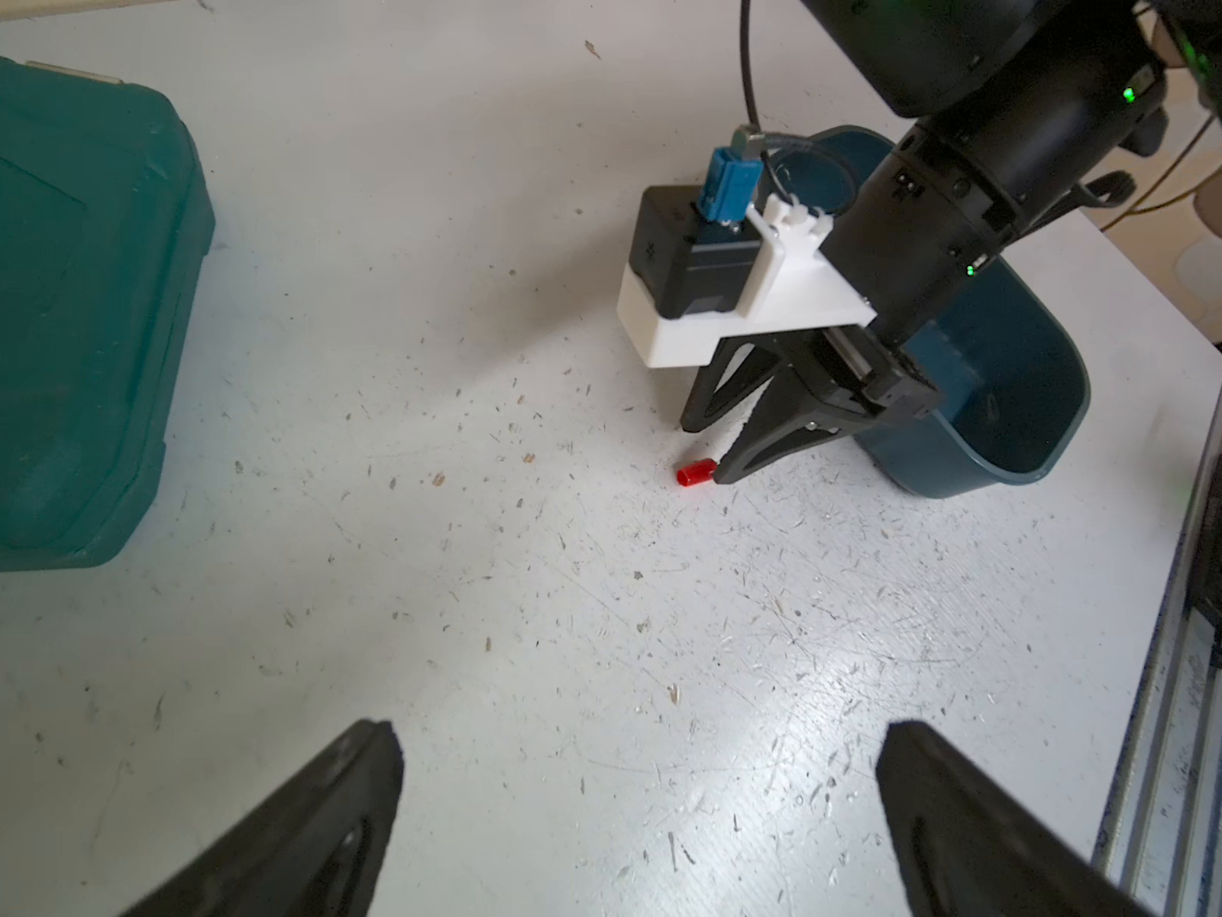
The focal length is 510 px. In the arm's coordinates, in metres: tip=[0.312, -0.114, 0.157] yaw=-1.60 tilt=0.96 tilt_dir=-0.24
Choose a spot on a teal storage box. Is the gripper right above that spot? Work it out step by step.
Teal storage box: pixel (60, 205)
Where the gripper would land: (543, 731)
Error right in the picture ≈ -0.199 m
Error up in the picture ≈ 0.164 m
Picture right, in the arm's axes = (cos(yaw), sin(yaw)) = (cos(-1.60), sin(-1.60)) = (-0.029, -1.000)
Picture up, in the arm's axes = (-sin(yaw), cos(yaw)) = (1.000, -0.029)
Move = error right × picture right + error up × picture up = -0.199 × (-0.029, -1.000) + 0.164 × (1.000, -0.029) = (0.170, 0.194) m
Target = tip + move = (0.312, -0.114) + (0.170, 0.194) = (0.482, 0.080) m
Length of the move = √(0.170² + 0.194²) = 0.258 m
Lined up (within 0.02 m)? 0.258 ≥ 0.02, so no
